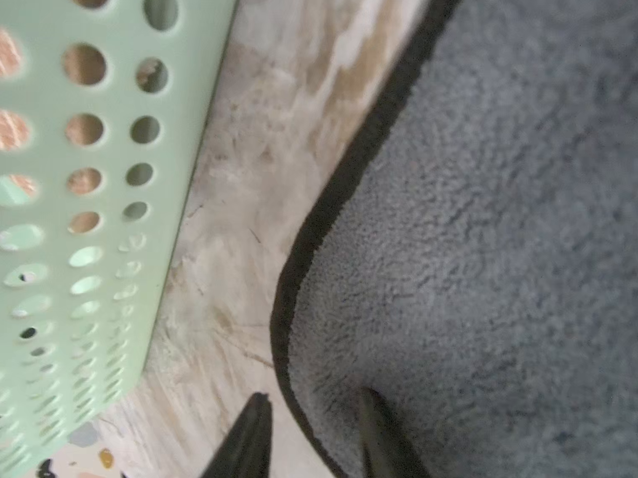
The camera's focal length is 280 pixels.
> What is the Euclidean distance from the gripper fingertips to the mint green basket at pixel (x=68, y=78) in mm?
103mm
